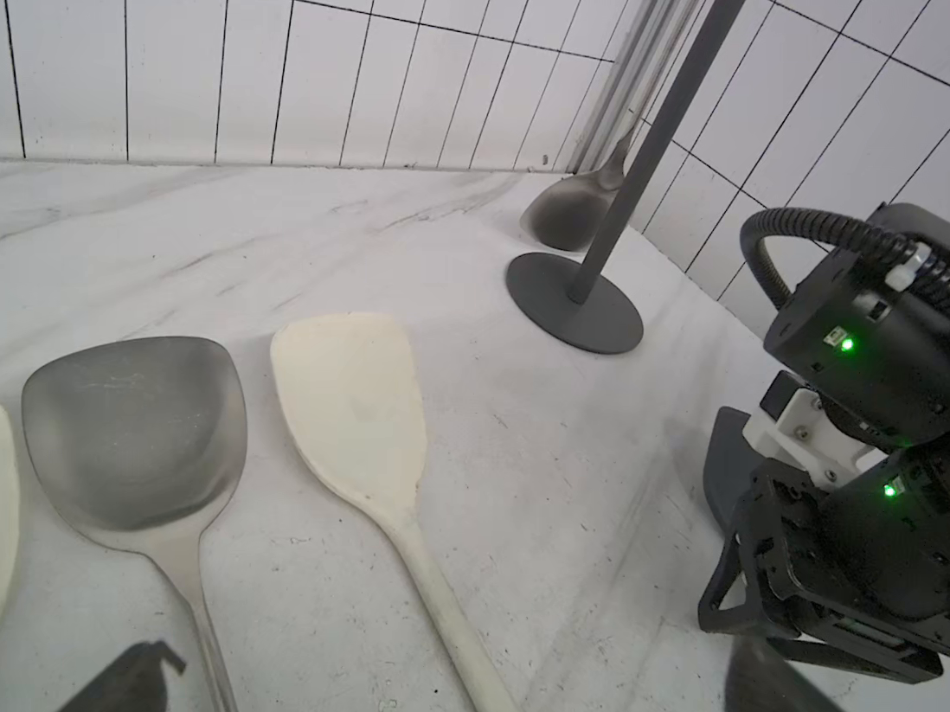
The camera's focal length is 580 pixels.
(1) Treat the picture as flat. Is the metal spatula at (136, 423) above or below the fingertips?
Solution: The metal spatula at (136, 423) appears above the fingertips in the picture.
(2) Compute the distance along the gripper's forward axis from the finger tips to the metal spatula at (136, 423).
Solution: About 16.9 cm.
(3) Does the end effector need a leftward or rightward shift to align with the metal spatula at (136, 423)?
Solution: Left, no doubt.
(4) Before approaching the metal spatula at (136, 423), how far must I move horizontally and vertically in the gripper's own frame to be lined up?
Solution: The gripper should go 13.7 cm to the left and 7.5 cm down.
